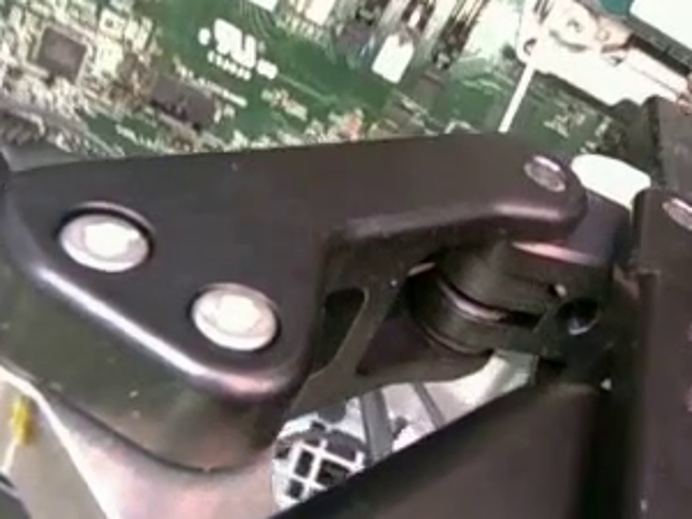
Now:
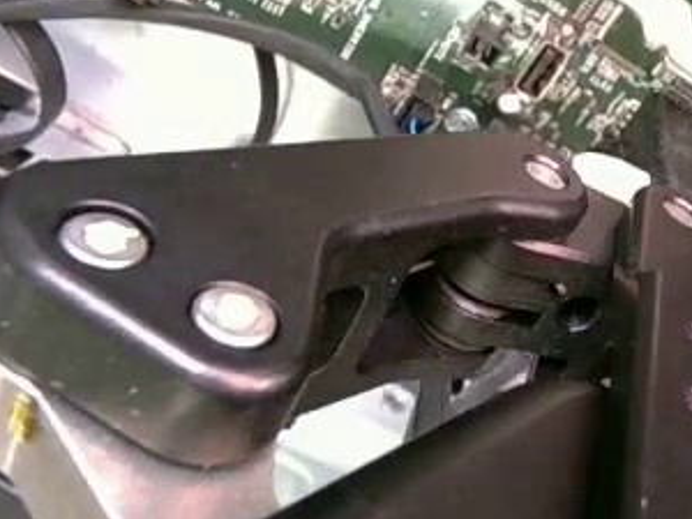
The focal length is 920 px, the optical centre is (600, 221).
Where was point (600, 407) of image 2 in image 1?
on the gripper
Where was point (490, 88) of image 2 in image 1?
hidden
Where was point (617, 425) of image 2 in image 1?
on the gripper
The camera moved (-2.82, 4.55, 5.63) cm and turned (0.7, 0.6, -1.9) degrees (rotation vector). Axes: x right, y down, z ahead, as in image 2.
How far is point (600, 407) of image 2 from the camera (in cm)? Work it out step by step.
Same point in image 1: it moves with the camera, so can't triangulate
Depth ≈ 8.6 cm
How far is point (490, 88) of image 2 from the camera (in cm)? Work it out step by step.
Same point in image 1: hidden, so can't triangulate
Depth ≈ 21.3 cm
